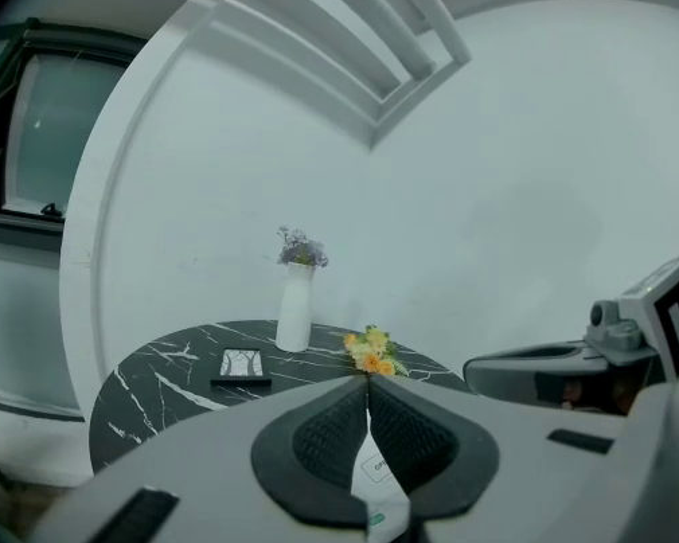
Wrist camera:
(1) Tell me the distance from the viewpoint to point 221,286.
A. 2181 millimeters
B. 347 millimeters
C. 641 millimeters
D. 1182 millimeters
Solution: C
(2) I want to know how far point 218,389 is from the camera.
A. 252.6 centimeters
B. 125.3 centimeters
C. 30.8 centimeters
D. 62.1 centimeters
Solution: C
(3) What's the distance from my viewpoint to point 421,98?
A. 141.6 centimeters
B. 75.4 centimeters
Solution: B
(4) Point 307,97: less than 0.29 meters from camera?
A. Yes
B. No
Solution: B
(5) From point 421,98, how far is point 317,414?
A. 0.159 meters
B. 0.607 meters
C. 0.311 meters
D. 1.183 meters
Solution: D
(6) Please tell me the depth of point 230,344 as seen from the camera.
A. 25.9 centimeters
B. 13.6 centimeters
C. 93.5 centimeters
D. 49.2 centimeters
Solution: D
